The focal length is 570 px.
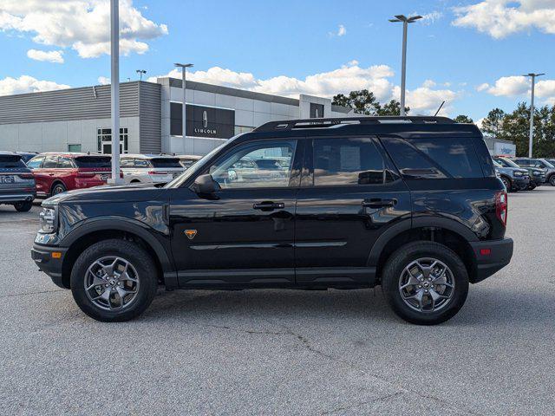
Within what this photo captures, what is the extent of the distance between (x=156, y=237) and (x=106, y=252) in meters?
0.48

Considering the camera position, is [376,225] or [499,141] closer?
[376,225]

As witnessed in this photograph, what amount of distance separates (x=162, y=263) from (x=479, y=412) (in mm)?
2971

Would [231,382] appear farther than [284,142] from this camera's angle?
No

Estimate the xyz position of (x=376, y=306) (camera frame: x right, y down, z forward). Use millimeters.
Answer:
(1024, 1015, 5887)

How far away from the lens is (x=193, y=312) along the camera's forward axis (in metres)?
5.66

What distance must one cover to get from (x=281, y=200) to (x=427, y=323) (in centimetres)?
173

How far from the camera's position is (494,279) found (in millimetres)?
7176

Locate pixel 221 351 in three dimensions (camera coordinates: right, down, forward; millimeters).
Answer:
(-441, 1131, 4500)

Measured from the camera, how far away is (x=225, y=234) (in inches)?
203

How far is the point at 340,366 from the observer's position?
4191mm

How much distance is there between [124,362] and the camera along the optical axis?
13.9 feet

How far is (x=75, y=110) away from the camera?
4566cm

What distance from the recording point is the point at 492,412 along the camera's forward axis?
3.43 meters

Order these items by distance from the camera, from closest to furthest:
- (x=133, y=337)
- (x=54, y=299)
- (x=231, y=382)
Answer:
1. (x=231, y=382)
2. (x=133, y=337)
3. (x=54, y=299)

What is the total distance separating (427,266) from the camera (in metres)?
5.18

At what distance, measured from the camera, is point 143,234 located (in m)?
5.18

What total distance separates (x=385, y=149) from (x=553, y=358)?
224 centimetres

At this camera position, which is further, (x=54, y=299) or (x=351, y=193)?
(x=54, y=299)

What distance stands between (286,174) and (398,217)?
109cm

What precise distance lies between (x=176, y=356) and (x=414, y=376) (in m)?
1.78

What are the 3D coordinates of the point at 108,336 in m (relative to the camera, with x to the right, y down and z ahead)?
(-1.44, 1.10, 4.88)

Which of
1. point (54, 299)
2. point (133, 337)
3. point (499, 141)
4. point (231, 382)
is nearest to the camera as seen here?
point (231, 382)
